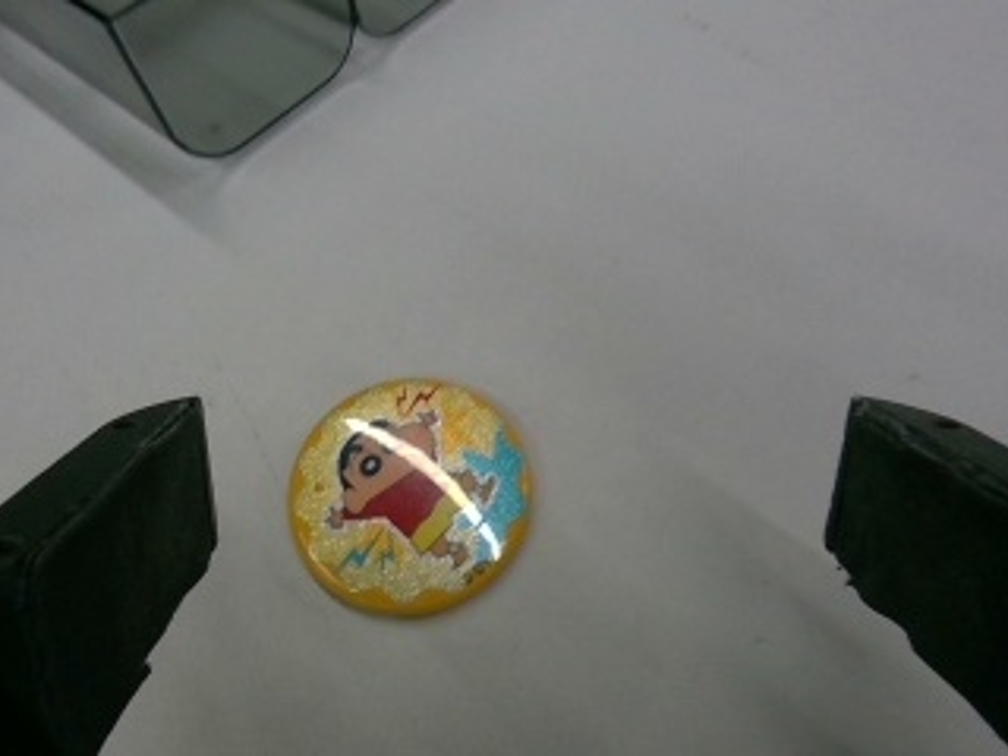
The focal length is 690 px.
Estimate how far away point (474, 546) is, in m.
0.117
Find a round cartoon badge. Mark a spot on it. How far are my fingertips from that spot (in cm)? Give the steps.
Where the fingertips would meet: at (512, 417), depth ≈ 11.2 cm
Round cartoon badge: at (411, 470), depth ≈ 12.2 cm
Ahead = object depth − fingertip depth = 12.2 − 11.2 = 1.0 cm
Right of the fingertips ≈ -1.7 cm
Down from the fingertips ≈ 1.0 cm
Total distance = √(ahead² + right² + down²) = √(1.0² + (-1.7)² + 1.0²) = 2.2 cm
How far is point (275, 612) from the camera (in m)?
0.118
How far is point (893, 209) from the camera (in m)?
0.148
